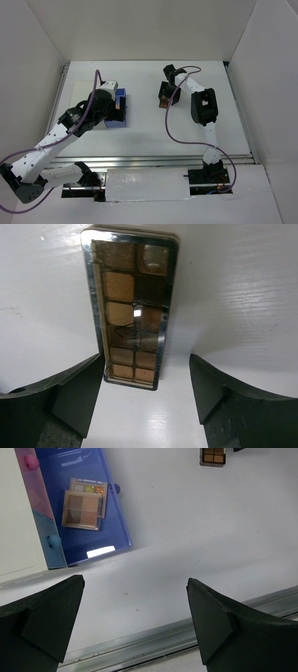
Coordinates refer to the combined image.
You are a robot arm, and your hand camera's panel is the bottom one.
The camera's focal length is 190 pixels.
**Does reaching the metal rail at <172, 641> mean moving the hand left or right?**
right

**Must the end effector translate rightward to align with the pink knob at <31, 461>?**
nope

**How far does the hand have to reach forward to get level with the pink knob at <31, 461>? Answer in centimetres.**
roughly 17.9 cm

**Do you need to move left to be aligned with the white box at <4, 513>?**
yep

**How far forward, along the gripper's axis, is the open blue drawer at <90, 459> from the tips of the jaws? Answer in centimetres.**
roughly 31.6 cm

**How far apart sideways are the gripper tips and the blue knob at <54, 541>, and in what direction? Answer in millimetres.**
left 111 mm

